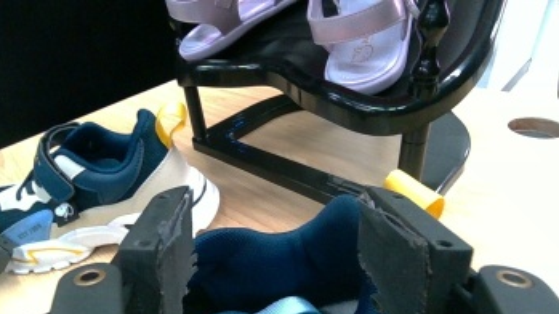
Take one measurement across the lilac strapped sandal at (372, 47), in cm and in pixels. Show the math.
True span ≈ 5.5 cm
Endpoints: (325, 47), (407, 47)
Span in pixels = 407 − 325 = 82 px
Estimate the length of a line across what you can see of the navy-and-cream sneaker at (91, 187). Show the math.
True span ≈ 10.2 cm
Endpoints: (74, 123), (107, 243)
Span in pixels = √((107 − 74)² + (243 − 123)²) = 124 px
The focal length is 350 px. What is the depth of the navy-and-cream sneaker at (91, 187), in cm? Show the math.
Depth = focal length × true span / span in pixels = 350 × 10.2 / 124 = 28.8 cm
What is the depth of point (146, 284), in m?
0.071
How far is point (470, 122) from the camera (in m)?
0.385
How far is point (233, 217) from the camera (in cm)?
31.2
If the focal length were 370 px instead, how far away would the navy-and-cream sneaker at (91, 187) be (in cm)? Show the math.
Depth = focal length × true span / span in pixels = 370 × 10.2 / 124 = 30.4 cm
